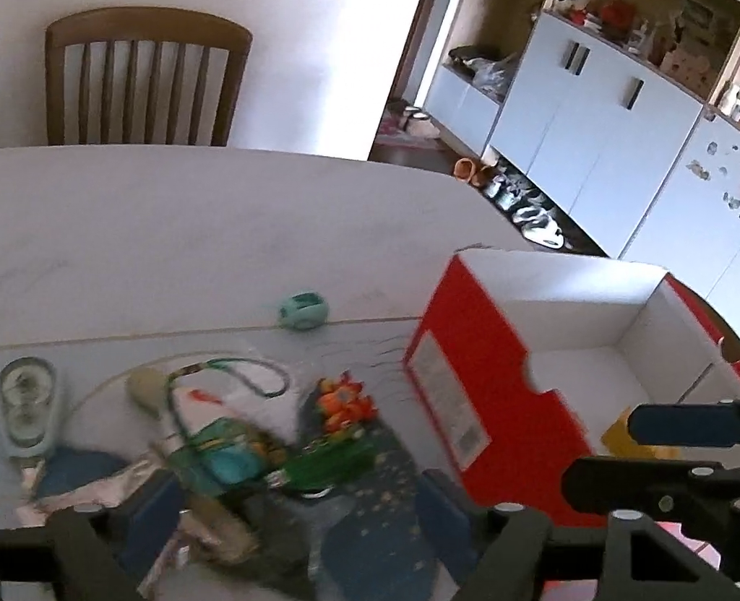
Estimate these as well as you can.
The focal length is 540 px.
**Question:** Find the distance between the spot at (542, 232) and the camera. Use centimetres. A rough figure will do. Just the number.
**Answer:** 241

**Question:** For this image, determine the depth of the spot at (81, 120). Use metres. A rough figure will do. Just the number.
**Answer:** 1.06

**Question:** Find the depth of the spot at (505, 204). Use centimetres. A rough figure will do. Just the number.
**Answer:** 256

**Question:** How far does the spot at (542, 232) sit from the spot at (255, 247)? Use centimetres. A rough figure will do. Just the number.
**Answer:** 215

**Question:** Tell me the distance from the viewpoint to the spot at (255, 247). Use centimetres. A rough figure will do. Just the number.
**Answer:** 48

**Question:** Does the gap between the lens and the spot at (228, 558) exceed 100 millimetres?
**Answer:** Yep

